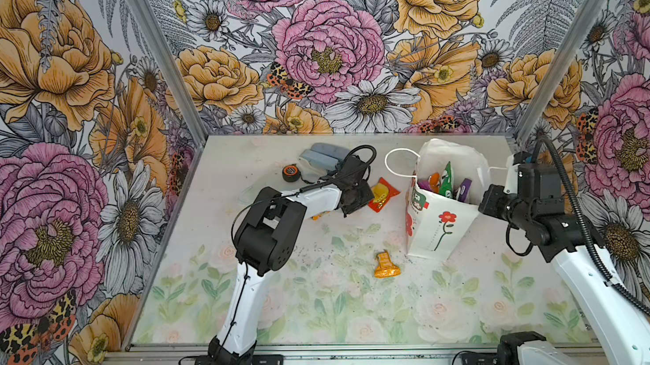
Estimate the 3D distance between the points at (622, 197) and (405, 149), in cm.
55.7
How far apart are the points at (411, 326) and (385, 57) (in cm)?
75.8
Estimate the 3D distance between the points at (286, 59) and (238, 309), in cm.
72.2
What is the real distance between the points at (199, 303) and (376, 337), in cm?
45.2
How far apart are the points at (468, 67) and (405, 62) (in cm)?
20.2
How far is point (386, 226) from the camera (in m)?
1.007
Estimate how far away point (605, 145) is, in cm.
88.4
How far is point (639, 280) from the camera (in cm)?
78.6
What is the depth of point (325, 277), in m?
0.897
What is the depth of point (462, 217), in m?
0.774
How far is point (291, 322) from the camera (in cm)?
82.5
